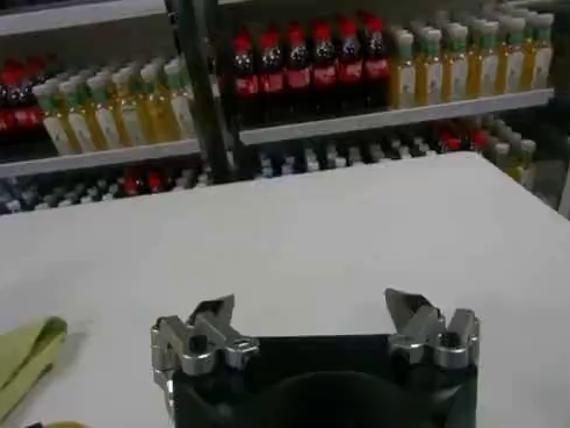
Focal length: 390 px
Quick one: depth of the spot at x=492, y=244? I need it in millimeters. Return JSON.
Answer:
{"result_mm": 398}
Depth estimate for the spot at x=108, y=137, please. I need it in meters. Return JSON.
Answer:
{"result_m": 1.105}
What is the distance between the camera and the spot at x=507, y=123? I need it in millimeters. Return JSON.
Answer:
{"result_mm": 1259}
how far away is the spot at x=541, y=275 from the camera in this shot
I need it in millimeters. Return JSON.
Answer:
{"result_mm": 349}
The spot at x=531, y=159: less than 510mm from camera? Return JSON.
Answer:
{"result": false}
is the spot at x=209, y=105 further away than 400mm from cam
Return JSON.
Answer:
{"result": true}
